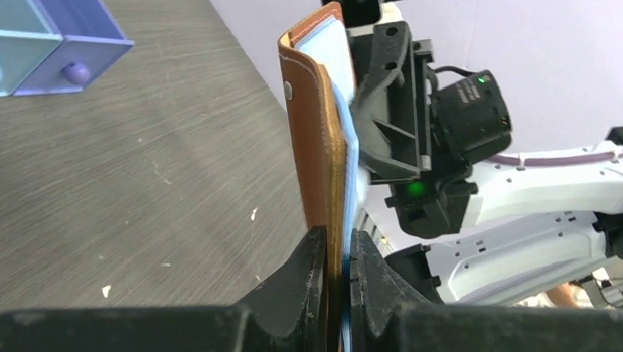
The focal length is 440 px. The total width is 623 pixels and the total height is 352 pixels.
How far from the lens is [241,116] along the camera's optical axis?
657 millimetres

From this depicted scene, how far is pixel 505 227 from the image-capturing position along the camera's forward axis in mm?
496

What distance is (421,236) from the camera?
39.6cm

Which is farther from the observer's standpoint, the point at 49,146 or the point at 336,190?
the point at 49,146

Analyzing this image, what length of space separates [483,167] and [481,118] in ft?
0.273

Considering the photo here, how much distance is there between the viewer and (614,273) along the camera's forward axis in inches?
34.60

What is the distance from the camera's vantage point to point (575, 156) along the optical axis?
40.6 cm

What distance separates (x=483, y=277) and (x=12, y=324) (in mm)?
519

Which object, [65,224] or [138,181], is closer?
[65,224]

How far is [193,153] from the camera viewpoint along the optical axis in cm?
51.9

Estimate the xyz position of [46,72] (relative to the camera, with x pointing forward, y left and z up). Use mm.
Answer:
(364, 212, 83)

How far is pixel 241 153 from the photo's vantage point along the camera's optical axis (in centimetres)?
60.4

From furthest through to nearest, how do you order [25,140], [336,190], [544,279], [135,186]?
[544,279] > [135,186] > [25,140] > [336,190]

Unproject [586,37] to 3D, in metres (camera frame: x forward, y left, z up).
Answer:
(0.665, -0.441, 0.222)

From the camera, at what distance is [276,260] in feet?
1.777

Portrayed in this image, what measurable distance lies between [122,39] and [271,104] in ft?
1.289

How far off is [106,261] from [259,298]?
313 mm

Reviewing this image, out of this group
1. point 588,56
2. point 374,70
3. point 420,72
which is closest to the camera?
point 374,70

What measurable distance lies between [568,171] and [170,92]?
0.453 meters

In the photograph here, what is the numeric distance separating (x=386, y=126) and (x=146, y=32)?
440 millimetres

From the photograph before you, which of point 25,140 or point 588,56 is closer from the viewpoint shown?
point 25,140

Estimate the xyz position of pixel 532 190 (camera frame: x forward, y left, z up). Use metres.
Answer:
(0.393, -0.208, -0.014)

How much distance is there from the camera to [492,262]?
0.483 metres
